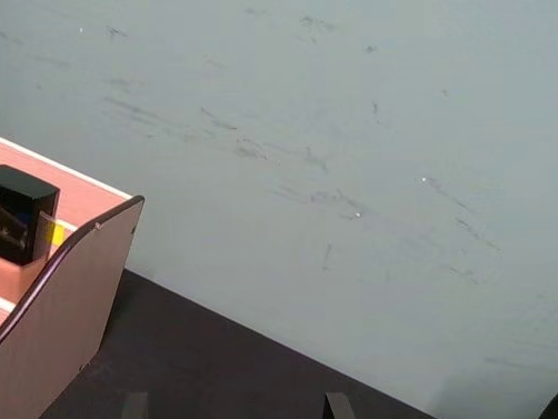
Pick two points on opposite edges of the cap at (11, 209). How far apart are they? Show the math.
Actual span ≈ 4.7 cm
Endpoints: (3, 258), (18, 171)
Span in pixels = √((18 - 3)² + (258 - 171)²) = 88 px
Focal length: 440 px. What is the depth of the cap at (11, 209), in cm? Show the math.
Distance from the camera = focal length × actual span / span in pixels = 440 × 4.7 / 88 = 23.5 cm
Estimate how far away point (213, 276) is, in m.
0.47
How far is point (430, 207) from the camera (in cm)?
39.5
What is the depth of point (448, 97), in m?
0.36
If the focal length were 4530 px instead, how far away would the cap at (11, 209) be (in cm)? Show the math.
Distance from the camera = focal length × actual span / span in pixels = 4530 × 4.7 / 88 = 241.9 cm
